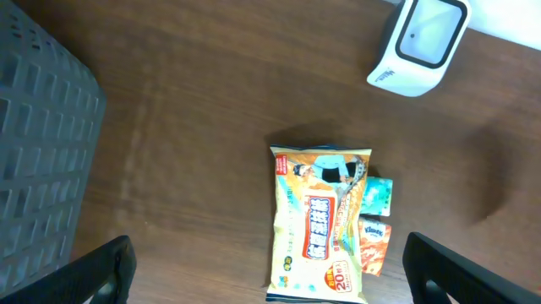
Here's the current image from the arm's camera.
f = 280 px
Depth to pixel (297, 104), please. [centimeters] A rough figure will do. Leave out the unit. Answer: 42
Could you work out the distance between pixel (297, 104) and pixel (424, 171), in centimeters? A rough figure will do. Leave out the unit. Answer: 23
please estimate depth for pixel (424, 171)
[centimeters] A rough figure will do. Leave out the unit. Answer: 43
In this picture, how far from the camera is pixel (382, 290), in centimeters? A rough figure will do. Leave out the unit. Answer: 42
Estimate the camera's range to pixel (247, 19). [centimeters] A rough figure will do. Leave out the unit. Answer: 42
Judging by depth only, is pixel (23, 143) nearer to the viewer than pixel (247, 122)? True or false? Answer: true
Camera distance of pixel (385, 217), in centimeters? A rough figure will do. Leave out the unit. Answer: 43
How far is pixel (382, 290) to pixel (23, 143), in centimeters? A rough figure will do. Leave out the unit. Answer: 48
